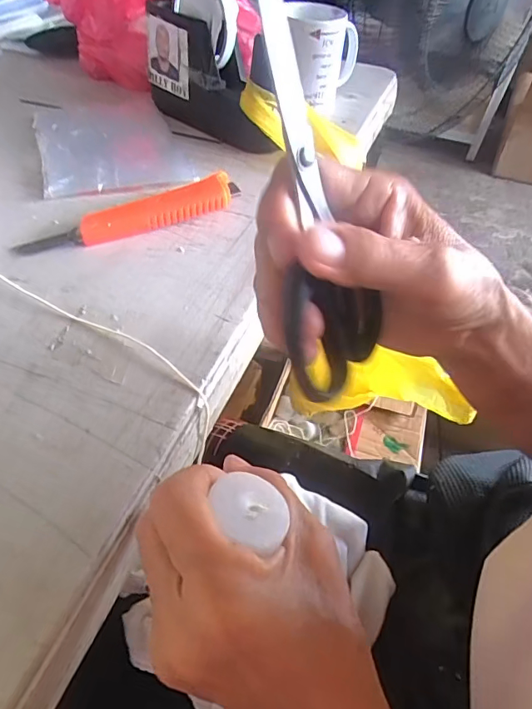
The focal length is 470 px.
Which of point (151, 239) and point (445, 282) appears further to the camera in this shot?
point (151, 239)

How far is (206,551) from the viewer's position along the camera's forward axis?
0.162 meters

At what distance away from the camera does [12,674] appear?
187mm

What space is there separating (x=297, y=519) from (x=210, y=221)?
0.909ft

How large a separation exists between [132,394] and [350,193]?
170mm

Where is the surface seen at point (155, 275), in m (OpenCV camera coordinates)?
(-0.081, -0.058, 0.342)

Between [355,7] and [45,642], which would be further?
[355,7]

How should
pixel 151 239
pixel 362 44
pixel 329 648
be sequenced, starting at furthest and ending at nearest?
1. pixel 362 44
2. pixel 151 239
3. pixel 329 648

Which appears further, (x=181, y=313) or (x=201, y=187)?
(x=201, y=187)

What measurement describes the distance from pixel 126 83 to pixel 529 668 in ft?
2.301

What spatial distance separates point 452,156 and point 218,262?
1.941 meters

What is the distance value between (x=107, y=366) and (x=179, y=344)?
0.047m

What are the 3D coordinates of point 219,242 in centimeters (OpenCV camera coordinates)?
(-3.8, -9.1, 38.0)

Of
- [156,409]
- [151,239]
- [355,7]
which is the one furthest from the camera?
[355,7]

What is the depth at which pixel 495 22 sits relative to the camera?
37.04 inches

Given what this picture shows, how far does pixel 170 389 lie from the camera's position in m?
0.280

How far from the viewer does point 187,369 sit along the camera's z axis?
0.961 ft

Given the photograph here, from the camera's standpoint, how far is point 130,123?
1.659 feet

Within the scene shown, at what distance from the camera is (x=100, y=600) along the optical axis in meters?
0.224

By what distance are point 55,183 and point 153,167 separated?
0.293ft

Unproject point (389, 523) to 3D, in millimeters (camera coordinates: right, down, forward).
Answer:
(102, 140, 393)

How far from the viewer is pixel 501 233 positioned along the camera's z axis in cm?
166.0

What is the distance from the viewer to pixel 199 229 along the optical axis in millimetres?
389
